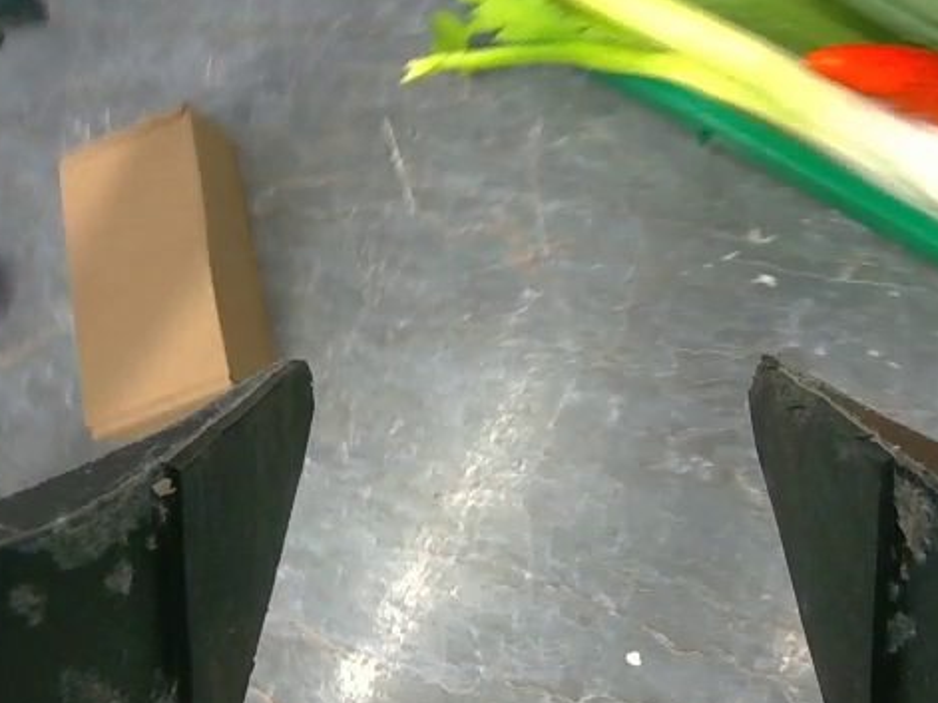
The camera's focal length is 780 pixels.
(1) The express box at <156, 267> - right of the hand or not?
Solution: No
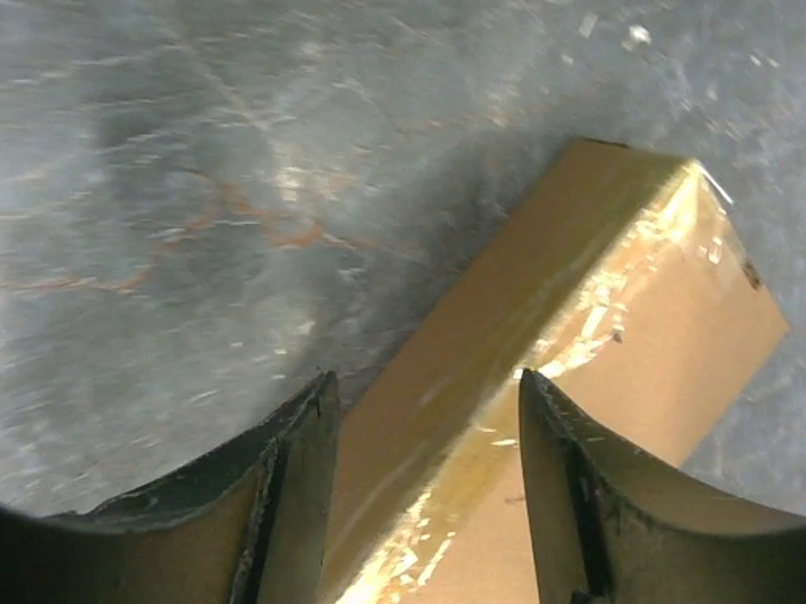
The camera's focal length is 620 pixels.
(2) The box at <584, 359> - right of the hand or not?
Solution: Yes
